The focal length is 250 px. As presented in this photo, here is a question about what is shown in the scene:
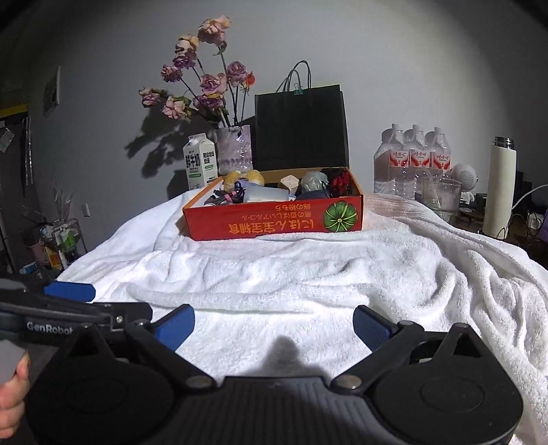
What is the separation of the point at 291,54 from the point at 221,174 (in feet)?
1.46

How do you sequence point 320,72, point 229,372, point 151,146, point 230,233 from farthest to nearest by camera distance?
point 151,146, point 320,72, point 230,233, point 229,372

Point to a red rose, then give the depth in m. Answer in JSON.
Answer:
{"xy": [339, 181], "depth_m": 0.497}

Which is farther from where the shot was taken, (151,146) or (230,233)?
(151,146)

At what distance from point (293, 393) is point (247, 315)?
0.20 meters

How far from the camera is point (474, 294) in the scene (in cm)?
20.9

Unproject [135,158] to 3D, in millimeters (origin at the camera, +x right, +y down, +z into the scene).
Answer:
(-652, -409, 1009)

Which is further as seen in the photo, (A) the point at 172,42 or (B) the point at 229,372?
(A) the point at 172,42

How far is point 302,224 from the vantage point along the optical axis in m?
0.43

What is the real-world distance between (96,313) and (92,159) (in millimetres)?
1493

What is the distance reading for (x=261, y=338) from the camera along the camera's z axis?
221 millimetres

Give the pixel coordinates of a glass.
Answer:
(440, 199)

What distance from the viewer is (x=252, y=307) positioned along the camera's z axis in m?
0.24

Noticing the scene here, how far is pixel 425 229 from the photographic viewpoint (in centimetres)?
34.7

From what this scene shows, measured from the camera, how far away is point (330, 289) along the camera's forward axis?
0.24m

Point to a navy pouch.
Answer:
(310, 195)

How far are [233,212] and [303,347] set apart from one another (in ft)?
0.95

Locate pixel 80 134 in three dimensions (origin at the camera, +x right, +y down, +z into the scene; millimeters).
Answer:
(-1195, -687, 1105)

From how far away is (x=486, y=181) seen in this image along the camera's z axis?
54.3 centimetres

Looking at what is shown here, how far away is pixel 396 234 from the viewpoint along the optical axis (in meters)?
0.37

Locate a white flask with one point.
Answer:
[498,188]
